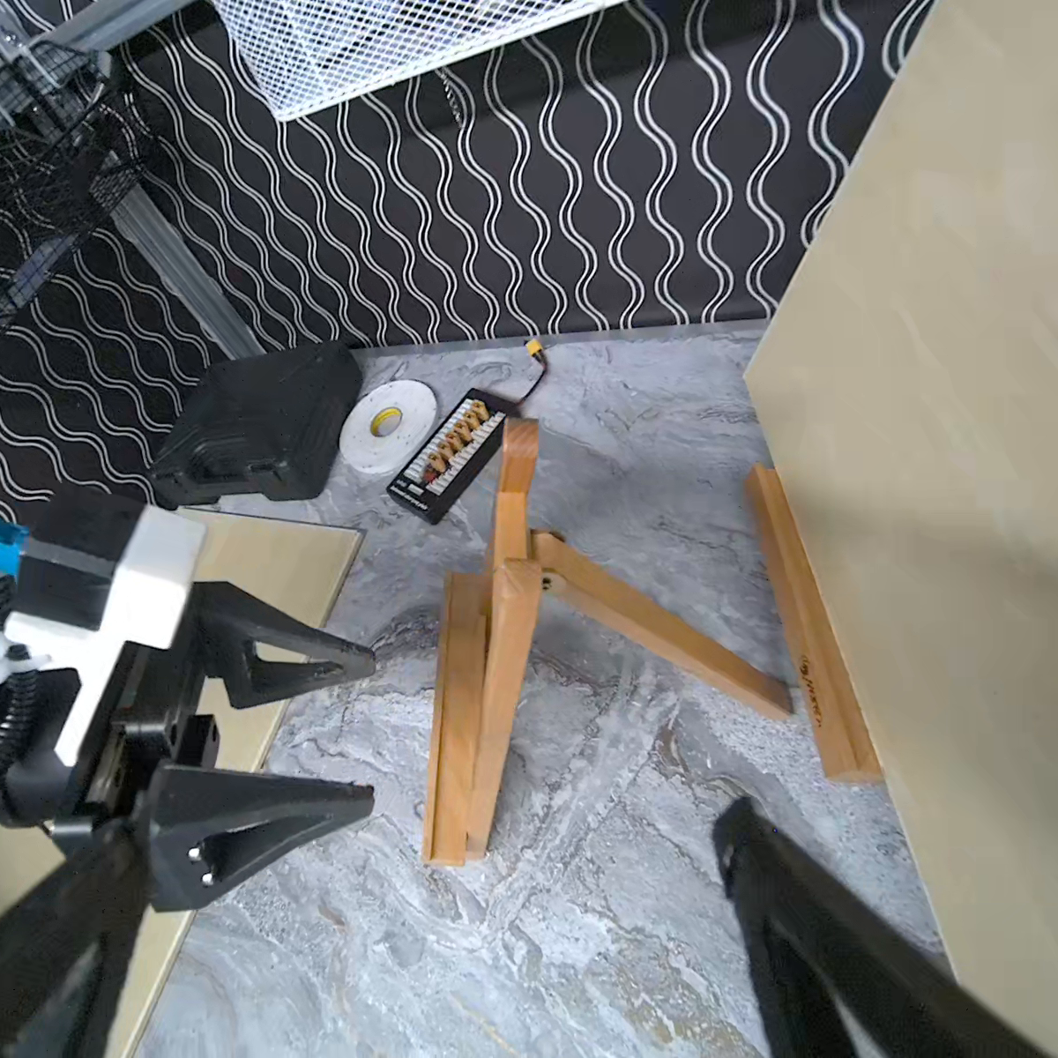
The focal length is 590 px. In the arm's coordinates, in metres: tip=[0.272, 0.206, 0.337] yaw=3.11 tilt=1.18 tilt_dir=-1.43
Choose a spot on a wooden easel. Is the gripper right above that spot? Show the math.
Wooden easel: pixel (524, 582)
Going straight down, the gripper lands at: (668, 988)
Gap right in the picture ≈ -0.002 m
Gap up in the picture ≈ 0.097 m
Picture right, in the arm's axes = (cos(yaw), sin(yaw)) = (cos(3.11), sin(3.11)) = (-1.000, 0.032)
Picture up, in the arm's axes = (-sin(yaw), cos(yaw)) = (-0.032, -1.000)
Move = gap right × picture right + gap up × picture up = -0.002 × (-1.000, 0.032) + 0.097 × (-0.032, -1.000) = (-0.001, -0.097) m
Target = tip + move = (0.272, 0.206) + (-0.001, -0.097) = (0.271, 0.109) m
Distance to move = √((-0.001)² + (-0.097)²) = 0.097 m
Lined up (within 0.02 m)? 0.097 ≥ 0.02, so no
